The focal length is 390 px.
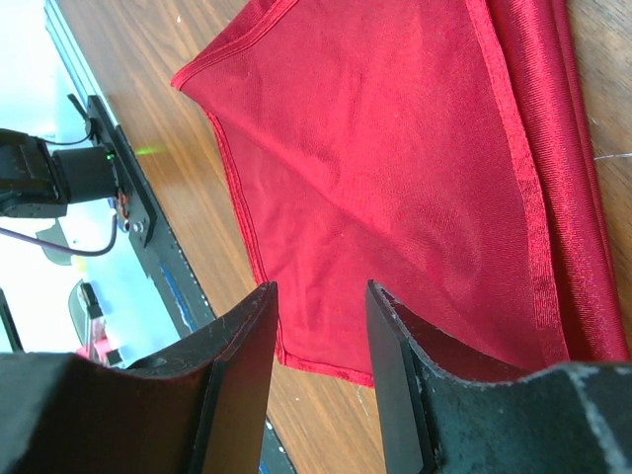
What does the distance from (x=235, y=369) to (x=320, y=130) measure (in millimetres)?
158

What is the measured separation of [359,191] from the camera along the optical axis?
0.659 feet

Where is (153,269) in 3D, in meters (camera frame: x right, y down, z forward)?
(-0.213, 0.032, 0.483)

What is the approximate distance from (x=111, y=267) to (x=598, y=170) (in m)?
0.705

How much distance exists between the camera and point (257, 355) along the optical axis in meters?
0.104

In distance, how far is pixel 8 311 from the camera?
2105mm

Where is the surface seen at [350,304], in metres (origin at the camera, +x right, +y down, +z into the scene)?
(0.015, 0.036, 0.229)

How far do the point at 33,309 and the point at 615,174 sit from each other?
2.500 metres

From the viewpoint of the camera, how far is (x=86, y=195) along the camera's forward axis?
44.2 centimetres

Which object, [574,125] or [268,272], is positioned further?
[268,272]

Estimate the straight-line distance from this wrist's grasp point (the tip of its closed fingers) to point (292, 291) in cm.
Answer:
12.4

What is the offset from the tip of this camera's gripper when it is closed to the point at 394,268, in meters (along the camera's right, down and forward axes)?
(0.037, -0.005, 0.047)

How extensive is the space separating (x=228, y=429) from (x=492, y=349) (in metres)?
0.127

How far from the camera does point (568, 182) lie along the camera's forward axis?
0.416 feet

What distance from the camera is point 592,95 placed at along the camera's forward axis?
0.121 meters

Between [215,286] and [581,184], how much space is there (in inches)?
12.52

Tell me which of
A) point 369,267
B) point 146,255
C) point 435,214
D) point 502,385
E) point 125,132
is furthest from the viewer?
point 146,255

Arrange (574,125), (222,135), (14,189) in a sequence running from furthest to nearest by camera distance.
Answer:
(14,189) → (222,135) → (574,125)

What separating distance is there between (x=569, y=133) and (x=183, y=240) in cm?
36.3

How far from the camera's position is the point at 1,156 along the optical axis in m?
0.371

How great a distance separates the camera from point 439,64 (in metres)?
0.153

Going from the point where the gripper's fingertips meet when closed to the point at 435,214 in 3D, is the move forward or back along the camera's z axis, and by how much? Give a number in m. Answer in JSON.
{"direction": "forward", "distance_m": 0.021}

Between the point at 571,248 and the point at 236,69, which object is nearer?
the point at 571,248

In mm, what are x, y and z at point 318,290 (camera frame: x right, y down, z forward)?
(-3, 30, 248)

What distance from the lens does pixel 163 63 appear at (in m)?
0.336

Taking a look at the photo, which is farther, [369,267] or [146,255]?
[146,255]

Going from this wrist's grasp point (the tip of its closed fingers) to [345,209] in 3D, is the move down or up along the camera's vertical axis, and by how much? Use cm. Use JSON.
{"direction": "up", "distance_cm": 3.6}
